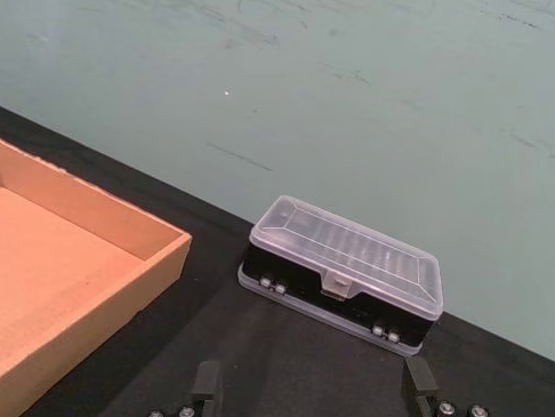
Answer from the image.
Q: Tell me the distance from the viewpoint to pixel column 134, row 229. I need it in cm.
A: 34.3cm.
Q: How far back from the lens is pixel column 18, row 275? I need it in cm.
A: 29.3cm.
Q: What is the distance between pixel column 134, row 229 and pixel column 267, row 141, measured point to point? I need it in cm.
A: 40.3cm.
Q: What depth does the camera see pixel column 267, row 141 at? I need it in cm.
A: 71.5cm.
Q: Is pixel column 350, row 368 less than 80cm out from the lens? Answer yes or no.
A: Yes.
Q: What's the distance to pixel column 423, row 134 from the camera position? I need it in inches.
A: 24.8in.
